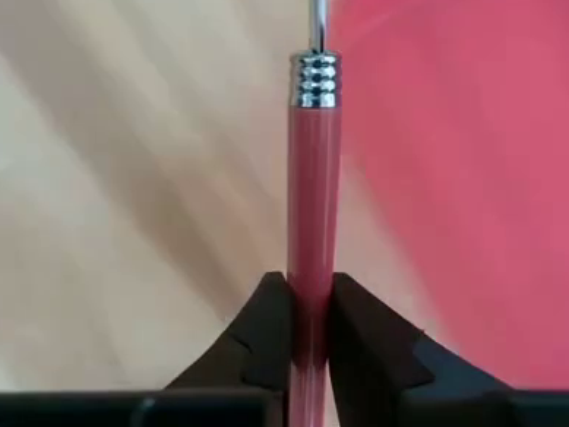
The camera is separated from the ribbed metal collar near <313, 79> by 89 mm.
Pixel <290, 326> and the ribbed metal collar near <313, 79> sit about 45 mm from each other.
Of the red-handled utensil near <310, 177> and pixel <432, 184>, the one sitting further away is pixel <432, 184>.
